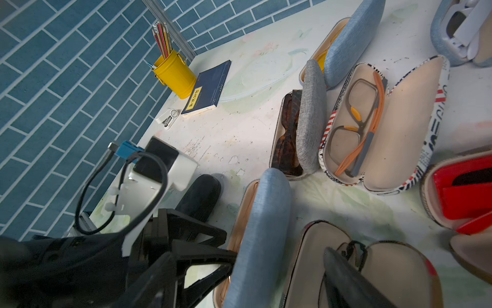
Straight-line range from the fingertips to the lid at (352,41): 29.6 centimeters.
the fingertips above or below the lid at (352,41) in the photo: Below.
